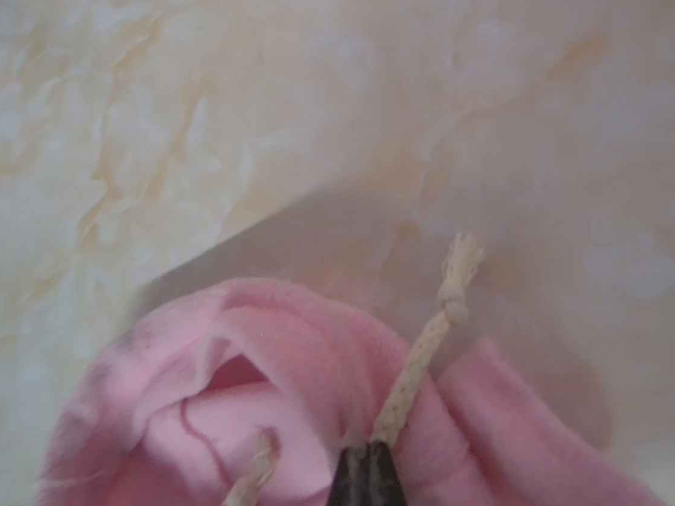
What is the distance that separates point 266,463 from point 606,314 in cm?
10.3

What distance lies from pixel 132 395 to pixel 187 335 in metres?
0.031

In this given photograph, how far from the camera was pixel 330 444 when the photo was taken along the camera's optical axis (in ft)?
0.328

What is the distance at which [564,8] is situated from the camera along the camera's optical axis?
9.9cm

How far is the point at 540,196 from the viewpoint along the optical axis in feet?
0.336

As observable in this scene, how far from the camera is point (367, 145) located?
0.122 m

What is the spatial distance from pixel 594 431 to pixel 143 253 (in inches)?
6.15

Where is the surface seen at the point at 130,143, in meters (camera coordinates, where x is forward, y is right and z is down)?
(0.162, -0.080, -0.040)

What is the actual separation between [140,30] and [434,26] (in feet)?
0.381

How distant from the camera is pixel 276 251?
13.6cm

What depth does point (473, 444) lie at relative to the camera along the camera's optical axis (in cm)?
10.4

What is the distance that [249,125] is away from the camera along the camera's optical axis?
0.458 ft

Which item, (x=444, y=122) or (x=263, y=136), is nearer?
(x=444, y=122)

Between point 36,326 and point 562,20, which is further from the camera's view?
point 36,326

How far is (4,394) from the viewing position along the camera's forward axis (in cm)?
19.5

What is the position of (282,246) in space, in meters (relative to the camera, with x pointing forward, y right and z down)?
(0.135, -0.018, -0.003)

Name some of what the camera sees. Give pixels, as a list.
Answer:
- cord (418, 368)

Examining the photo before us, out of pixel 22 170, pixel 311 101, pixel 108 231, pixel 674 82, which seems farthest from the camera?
pixel 22 170
